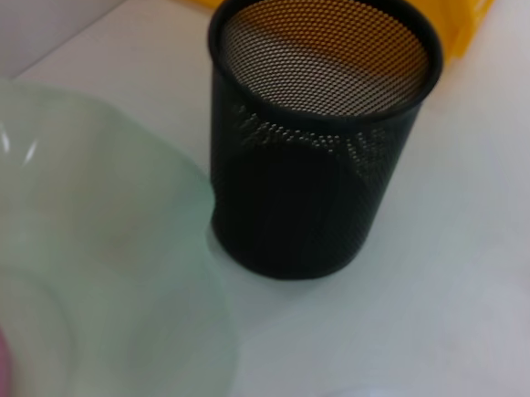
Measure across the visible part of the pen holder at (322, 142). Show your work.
True size ≈ 7.3 cm
Edge pixels: (212, 128), (413, 123)
Size in the image = √((413 - 212)² + (128 - 123)²) = 201 px
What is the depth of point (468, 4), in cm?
27.3
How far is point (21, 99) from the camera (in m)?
0.246
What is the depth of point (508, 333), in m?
0.239
